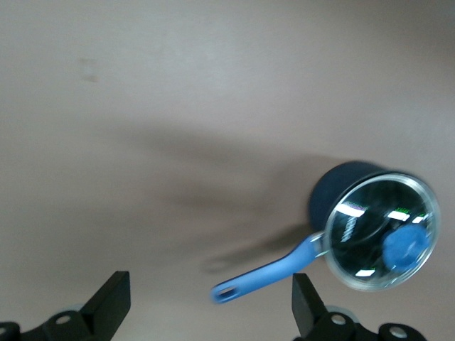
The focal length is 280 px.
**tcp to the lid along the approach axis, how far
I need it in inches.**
about 8.5 in

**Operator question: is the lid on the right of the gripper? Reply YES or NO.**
YES

